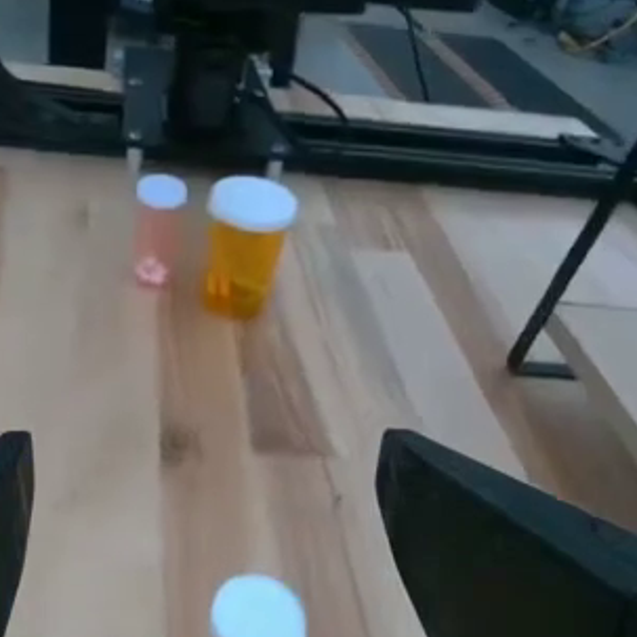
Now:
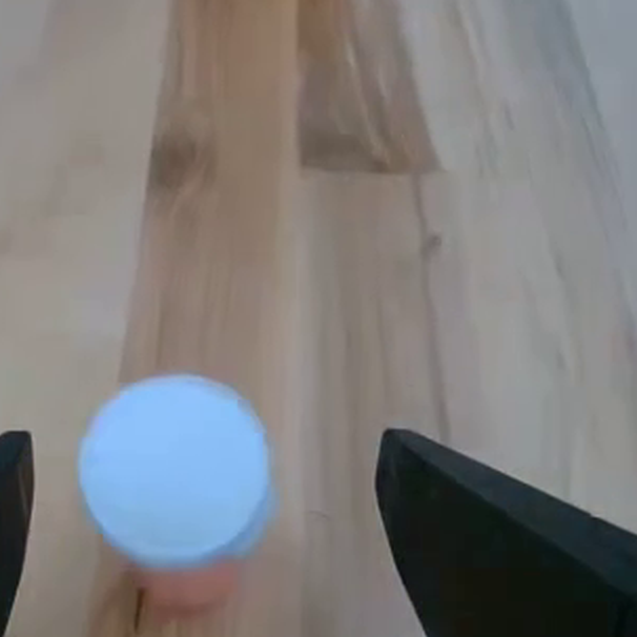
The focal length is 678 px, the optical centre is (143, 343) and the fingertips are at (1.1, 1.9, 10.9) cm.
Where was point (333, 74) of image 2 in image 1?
[265, 391]
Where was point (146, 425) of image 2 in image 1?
[242, 602]
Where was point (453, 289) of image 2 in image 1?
[354, 529]
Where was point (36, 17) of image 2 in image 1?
[68, 342]
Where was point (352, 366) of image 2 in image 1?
[305, 583]
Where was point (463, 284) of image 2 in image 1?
[360, 528]
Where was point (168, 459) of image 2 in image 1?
[257, 618]
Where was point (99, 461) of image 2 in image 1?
[226, 621]
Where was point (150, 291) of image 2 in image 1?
[173, 533]
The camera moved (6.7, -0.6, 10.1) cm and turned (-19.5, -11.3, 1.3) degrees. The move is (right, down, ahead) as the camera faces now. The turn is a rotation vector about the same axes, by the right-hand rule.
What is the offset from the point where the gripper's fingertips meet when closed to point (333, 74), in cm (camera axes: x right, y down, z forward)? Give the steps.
Match in image 1: (265, 391)
Lens distortion: small
Without the rotation = (265, 391) rotated by (19.5, 11.3, -1.3) degrees = (417, 146)
Shift in x = 417 − 333 = 84 px
Pixels from centre = 417 − 143 = 274 px
Depth = (focal length × move right − pixels from centre × move ahead) / shift = (678 × 6.7 − 274 × 10.1) / 84 = (4542.6 − 2767.4) / 84 = 1775.2 / 84 = 21.1 cm
Right of the camera = (x − centre x) × depth / focal length = (333 − 143) × 21.1 / 678 = 5.9 cm
Down from the camera = (y − centre y) × depth / focal length = (74 − 343) × 21.1 / 678 = -8.4 cm
Offset = (right, down, depth) − fingertips = (5.9, -8.4, 21.1) − (1.1, 1.9, 10.9) = (4.8, -10.3, 10.2) cm
If I closed now, would that point be between the fingertips? no
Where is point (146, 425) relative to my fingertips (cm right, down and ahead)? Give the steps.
Match in image 1: (242, 602)
Lens distortion: small
Without the rotation = (242, 602) rotated by (19.5, 11.3, -1.3) degrees = (377, 362)
Shift in x = 377 − 146 = 231 px
Pixels from centre = 377 − 143 = 234 px
Depth = (focal length × move right − pixels from centre × move ahead) / shift = (678 × 6.7 − 234 × 10.1) / 231 = (4542.6 − 2363.4) / 231 = 2179.2 / 231 = 9.4 cm
Right of the camera = (x − centre x) × depth / focal length = (146 − 143) × 9.4 / 678 = 0.0 cm
Down from the camera = (y − centre y) × depth / focal length = (425 − 343) × 9.4 / 678 = 1.1 cm
Offset = (right, down, depth) − fingertips = (0.0, 1.1, 9.4) − (1.1, 1.9, 10.9) = (-1.1, -0.8, -1.5) cm
If I closed now, would that point be between the fingertips? maybe
